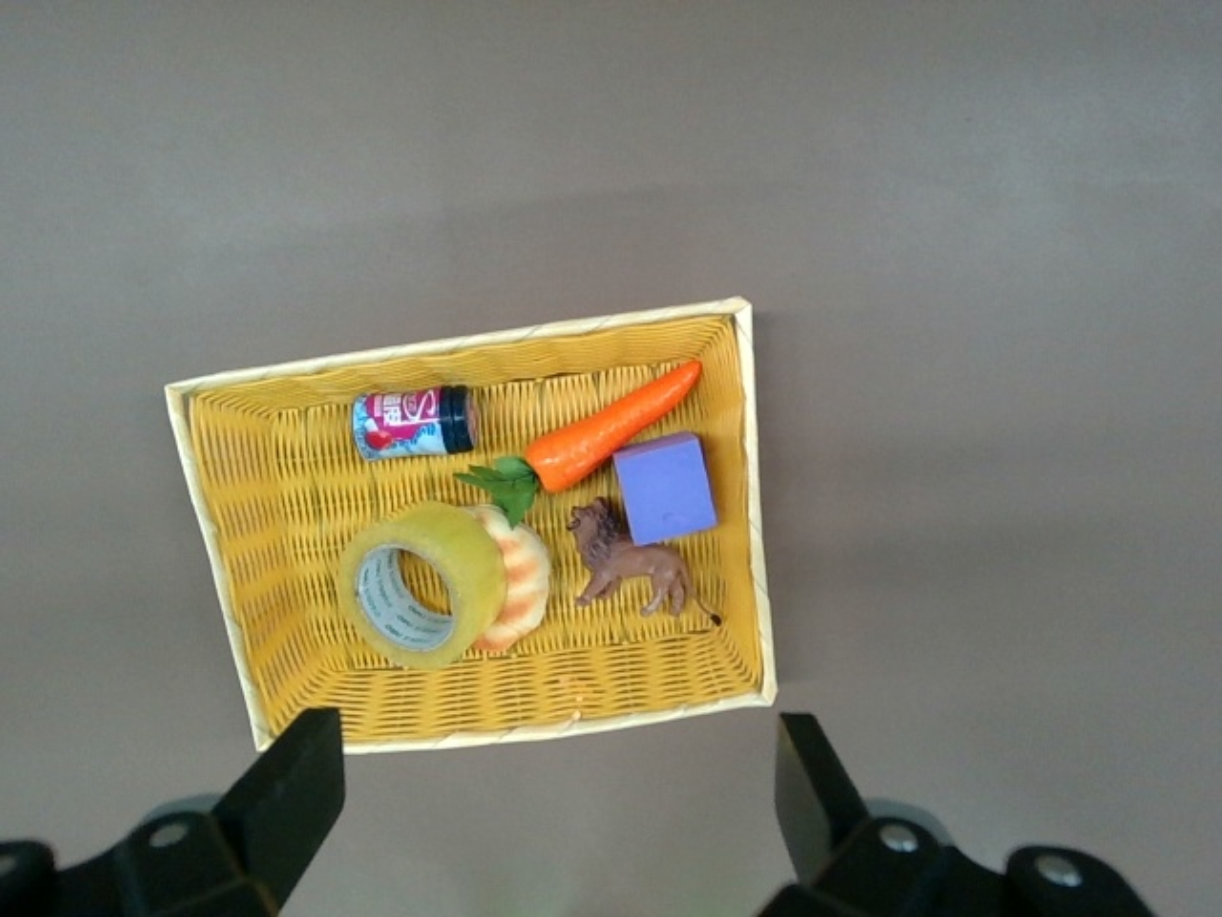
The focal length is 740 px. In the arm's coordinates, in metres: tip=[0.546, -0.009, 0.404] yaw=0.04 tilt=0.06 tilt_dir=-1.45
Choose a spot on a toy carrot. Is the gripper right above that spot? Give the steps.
Toy carrot: pixel (566, 453)
Going straight down, the gripper lands at: (592, 453)
Error right in the picture ≈ -0.019 m
Error up in the picture ≈ 0.001 m
Picture right, in the arm's axes = (cos(yaw), sin(yaw)) = (cos(0.04), sin(0.04)) = (0.999, 0.040)
Picture up, in the arm's axes = (-sin(yaw), cos(yaw)) = (-0.040, 0.999)
Move = error right × picture right + error up × picture up = -0.019 × (0.999, 0.040) + 0.001 × (-0.040, 0.999) = (-0.019, 0.000) m
New position = tip + move = (0.546, -0.009) + (-0.019, 0.000) = (0.527, -0.009) m
Distance to move = √((-0.019)² + 0.000²) = 0.019 m
Lined up (within 0.02 m)? 0.019 < 0.02, so yes
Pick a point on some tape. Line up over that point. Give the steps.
Tape: pixel (417, 639)
Going straight down, the gripper lands at: (592, 453)
Error right in the picture ≈ -0.129 m
Error up in the picture ≈ -0.133 m
Picture right, in the arm's axes = (cos(yaw), sin(yaw)) = (cos(0.04), sin(0.04)) = (0.999, 0.040)
Picture up, in the arm's axes = (-sin(yaw), cos(yaw)) = (-0.040, 0.999)
Move = error right × picture right + error up × picture up = -0.129 × (0.999, 0.040) + (-0.133) × (-0.040, 0.999) = (-0.124, -0.138) m
New position = tip + move = (0.546, -0.009) + (-0.124, -0.138) = (0.422, -0.147) m
Distance to move = √((-0.124)² + (-0.138)²) = 0.186 m
Lined up already (within 0.02 m)? 0.186 ≥ 0.02, so no
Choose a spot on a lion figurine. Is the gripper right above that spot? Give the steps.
Lion figurine: pixel (608, 553)
Going straight down, the gripper lands at: (592, 453)
Error right in the picture ≈ 0.010 m
Error up in the picture ≈ -0.075 m
Picture right, in the arm's axes = (cos(yaw), sin(yaw)) = (cos(0.04), sin(0.04)) = (0.999, 0.040)
Picture up, in the arm's axes = (-sin(yaw), cos(yaw)) = (-0.040, 0.999)
Move = error right × picture right + error up × picture up = 0.010 × (0.999, 0.040) + (-0.075) × (-0.040, 0.999) = (0.013, -0.075) m
New position = tip + move = (0.546, -0.009) + (0.013, -0.075) = (0.559, -0.084) m
Distance to move = √(0.013² + (-0.075)²) = 0.076 m
Lined up (within 0.02 m)? 0.076 ≥ 0.02, so no
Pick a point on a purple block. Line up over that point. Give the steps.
Purple block: pixel (663, 478)
Going straight down, the gripper lands at: (592, 453)
Error right in the picture ≈ 0.048 m
Error up in the picture ≈ -0.014 m
Picture right, in the arm's axes = (cos(yaw), sin(yaw)) = (cos(0.04), sin(0.04)) = (0.999, 0.040)
Picture up, in the arm's axes = (-sin(yaw), cos(yaw)) = (-0.040, 0.999)
Move = error right × picture right + error up × picture up = 0.048 × (0.999, 0.040) + (-0.014) × (-0.040, 0.999) = (0.049, -0.012) m
New position = tip + move = (0.546, -0.009) + (0.049, -0.012) = (0.595, -0.021) m
Distance to move = √(0.049² + (-0.012)²) = 0.050 m
Lined up already (within 0.02 m)? 0.050 ≥ 0.02, so no
